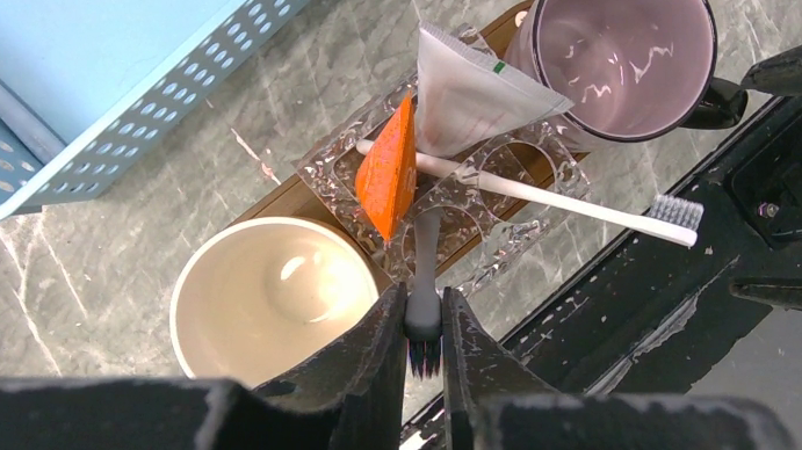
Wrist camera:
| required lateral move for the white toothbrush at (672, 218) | right |
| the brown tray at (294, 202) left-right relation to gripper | left |
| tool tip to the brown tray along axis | 11.9 centimetres |
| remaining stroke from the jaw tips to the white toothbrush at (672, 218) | 5.3 centimetres |
